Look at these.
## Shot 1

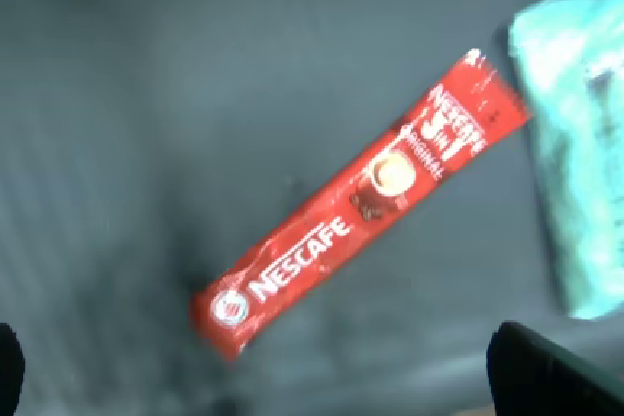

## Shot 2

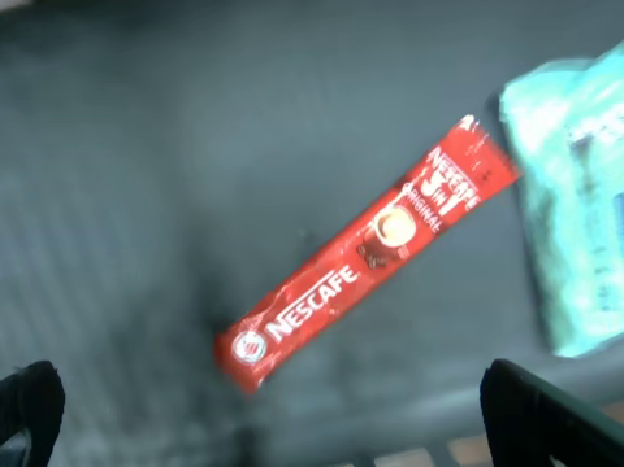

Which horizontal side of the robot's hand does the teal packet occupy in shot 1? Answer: Right
